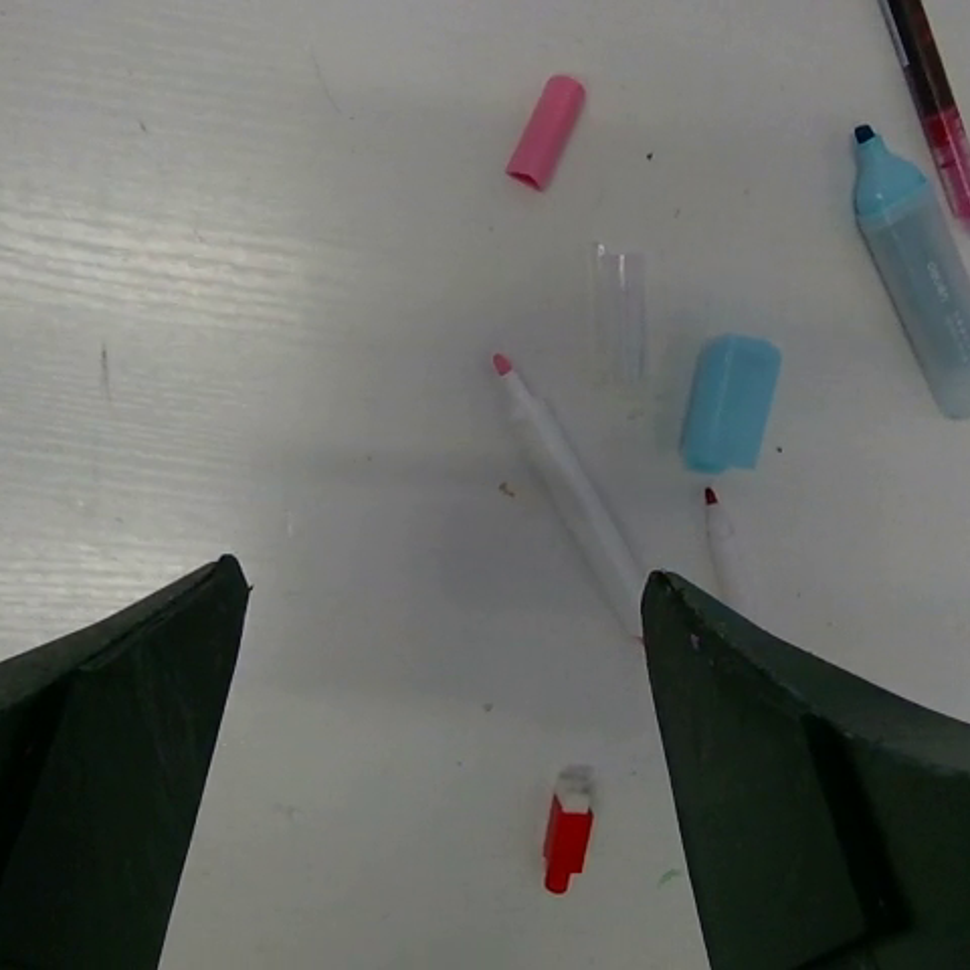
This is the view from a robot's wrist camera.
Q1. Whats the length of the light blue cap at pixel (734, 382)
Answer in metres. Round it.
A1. Roughly 0.04 m.

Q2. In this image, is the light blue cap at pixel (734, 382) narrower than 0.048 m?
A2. Yes

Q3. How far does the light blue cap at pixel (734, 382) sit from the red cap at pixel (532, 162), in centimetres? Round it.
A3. 9 cm or so.

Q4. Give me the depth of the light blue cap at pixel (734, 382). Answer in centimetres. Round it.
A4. Estimated at 25 cm.

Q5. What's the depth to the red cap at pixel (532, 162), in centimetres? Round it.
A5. 23 cm or so.

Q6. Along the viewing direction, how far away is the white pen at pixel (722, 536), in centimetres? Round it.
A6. About 27 cm.

